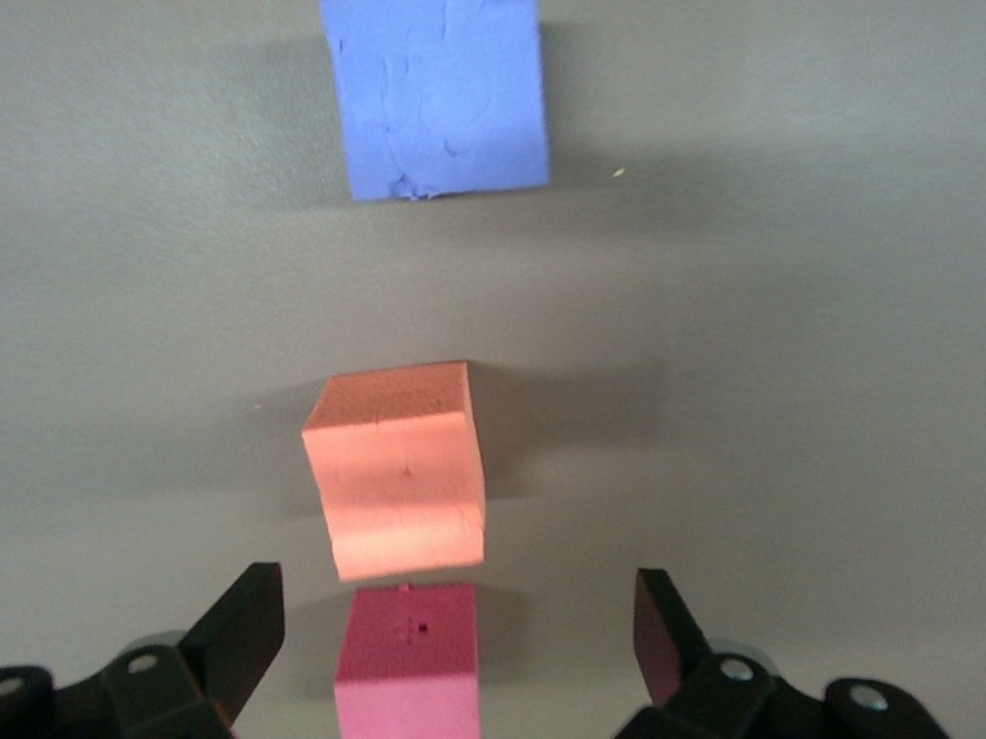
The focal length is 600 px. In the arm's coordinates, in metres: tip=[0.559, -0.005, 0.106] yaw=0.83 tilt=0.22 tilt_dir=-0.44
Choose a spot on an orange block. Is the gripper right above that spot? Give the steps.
Orange block: pixel (399, 462)
Going straight down, the gripper lands at: (459, 497)
Gap right in the picture ≈ -0.021 m
Gap up in the picture ≈ 0.015 m
Picture right, in the arm's axes = (cos(yaw), sin(yaw)) = (cos(0.83), sin(0.83)) = (0.675, 0.738)
Picture up, in the arm's axes = (-sin(yaw), cos(yaw)) = (-0.738, 0.675)
Move = gap right × picture right + gap up × picture up = -0.021 × (0.675, 0.738) + 0.015 × (-0.738, 0.675) = (-0.025, -0.005) m
Target = tip + move = (0.559, -0.005) + (-0.025, -0.005) = (0.534, -0.010) m
Distance to move = √((-0.025)² + (-0.005)²) = 0.025 m
Lined up (within 0.02 m)? 0.025 ≥ 0.02, so no
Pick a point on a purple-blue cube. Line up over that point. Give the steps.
Purple-blue cube: pixel (436, 96)
Going straight down, the gripper lands at: (459, 497)
Gap right in the picture ≈ -0.001 m
Gap up in the picture ≈ 0.136 m
Picture right, in the arm's axes = (cos(yaw), sin(yaw)) = (cos(0.83), sin(0.83)) = (0.675, 0.738)
Picture up, in the arm's axes = (-sin(yaw), cos(yaw)) = (-0.738, 0.675)
Move = gap right × picture right + gap up × picture up = -0.001 × (0.675, 0.738) + 0.136 × (-0.738, 0.675) = (-0.101, 0.091) m
Target = tip + move = (0.559, -0.005) + (-0.101, 0.091) = (0.458, 0.086) m
Distance to move = √((-0.101)² + 0.091²) = 0.136 m
Already lined up (within 0.02 m)? 0.136 ≥ 0.02, so no
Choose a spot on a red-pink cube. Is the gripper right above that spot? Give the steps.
Red-pink cube: pixel (409, 662)
Going straight down, the gripper lands at: (459, 497)
Gap right in the picture ≈ -0.025 m
Gap up in the picture ≈ -0.085 m
Picture right, in the arm's axes = (cos(yaw), sin(yaw)) = (cos(0.83), sin(0.83)) = (0.675, 0.738)
Picture up, in the arm's axes = (-sin(yaw), cos(yaw)) = (-0.738, 0.675)
Move = gap right × picture right + gap up × picture up = -0.025 × (0.675, 0.738) + (-0.085) × (-0.738, 0.675) = (0.046, -0.076) m
Target = tip + move = (0.559, -0.005) + (0.046, -0.076) = (0.605, -0.081) m
Distance to move = √(0.046² + (-0.076)²) = 0.089 m
Lined up (within 0.02 m)? 0.089 ≥ 0.02, so no
